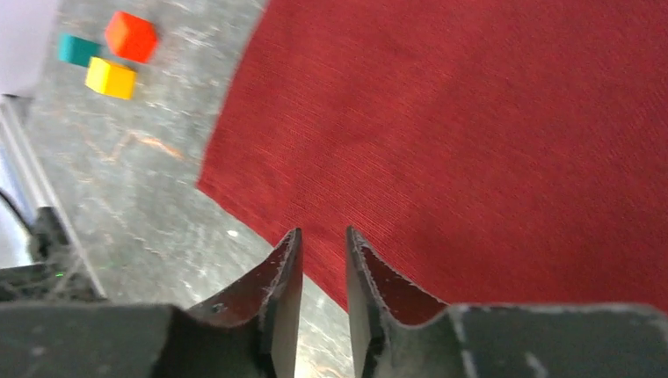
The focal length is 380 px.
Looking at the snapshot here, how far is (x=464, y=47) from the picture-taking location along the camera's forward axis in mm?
170

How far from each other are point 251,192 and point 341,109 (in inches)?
3.17

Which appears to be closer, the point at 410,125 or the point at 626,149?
the point at 626,149

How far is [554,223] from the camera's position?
0.490 feet

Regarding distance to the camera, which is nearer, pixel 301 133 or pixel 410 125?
pixel 410 125

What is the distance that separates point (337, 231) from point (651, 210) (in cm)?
13.1

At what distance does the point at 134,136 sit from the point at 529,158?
30.5cm

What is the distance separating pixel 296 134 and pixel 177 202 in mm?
128

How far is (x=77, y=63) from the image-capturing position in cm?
35.0

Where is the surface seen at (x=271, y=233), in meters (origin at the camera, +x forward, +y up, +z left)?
(0.233, -0.027, 0.039)

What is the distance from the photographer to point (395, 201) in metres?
0.19

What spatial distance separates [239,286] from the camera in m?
0.09

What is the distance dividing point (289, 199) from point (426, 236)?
8.5 cm

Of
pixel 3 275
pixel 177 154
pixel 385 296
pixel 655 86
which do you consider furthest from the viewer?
pixel 3 275

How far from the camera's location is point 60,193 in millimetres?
409

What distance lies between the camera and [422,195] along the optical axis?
0.18 m

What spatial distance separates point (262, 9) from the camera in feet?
0.80

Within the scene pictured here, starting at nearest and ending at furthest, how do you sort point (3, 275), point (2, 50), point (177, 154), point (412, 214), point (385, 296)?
1. point (385, 296)
2. point (412, 214)
3. point (177, 154)
4. point (3, 275)
5. point (2, 50)

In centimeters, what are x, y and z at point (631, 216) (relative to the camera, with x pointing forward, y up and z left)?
(13.7, -1.0, -10.6)

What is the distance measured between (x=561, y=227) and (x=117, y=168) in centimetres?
34.7

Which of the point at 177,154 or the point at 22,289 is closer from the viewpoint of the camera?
the point at 177,154

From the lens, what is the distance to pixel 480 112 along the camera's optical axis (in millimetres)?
166

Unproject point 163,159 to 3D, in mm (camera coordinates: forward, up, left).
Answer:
(301, 23, 136)
